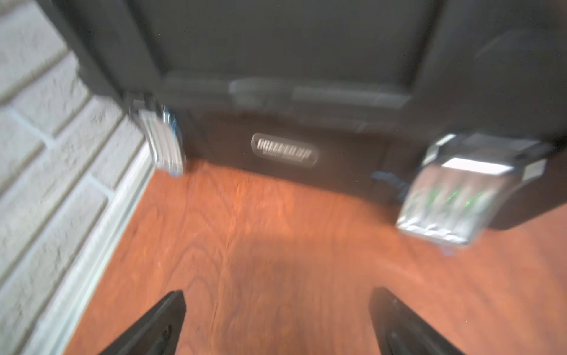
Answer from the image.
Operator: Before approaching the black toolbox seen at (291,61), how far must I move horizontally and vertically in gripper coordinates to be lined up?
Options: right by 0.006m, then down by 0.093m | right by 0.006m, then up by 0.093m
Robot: right by 0.006m, then up by 0.093m
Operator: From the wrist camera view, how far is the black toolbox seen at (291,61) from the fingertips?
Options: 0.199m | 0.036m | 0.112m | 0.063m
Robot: 0.112m
